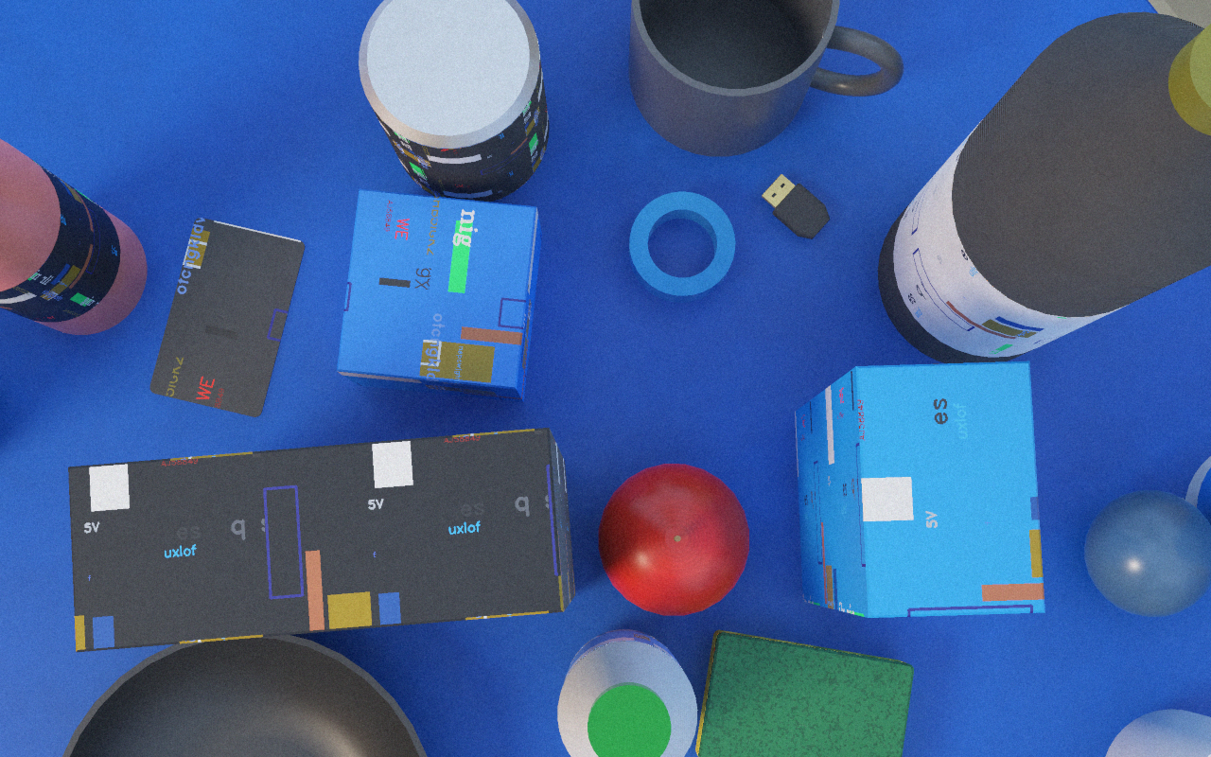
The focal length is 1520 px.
Prompt: Taking the bottle near (626, 699) as the reference, how far behind it is the plug near (797, 207) in depth, in cm? No need to be exact.
Response: approx. 17 cm

Prompt: Give the depth of point (664, 592) relative to the camera. [cm] No need to be exact.
Response: approx. 65 cm

Prompt: how far away is the can near (458, 93) from the camera in this shot
[cm] No need to be exact.
Response: approx. 62 cm

Prompt: Range to the ball near (1149, 553), in cm? No need to be exact.
Response: approx. 65 cm

Prompt: Need depth of point (605, 412) from the camera. [cm] No need to be exact.
Response: approx. 71 cm

Prompt: Determine whether point (187, 378) is positioned farther from the camera than point (535, 441). (Y/N)
Response: Y

Prompt: How far is the bottle near (626, 699) located from the can near (458, 93), in cm? No need to be exact.
Response: approx. 25 cm

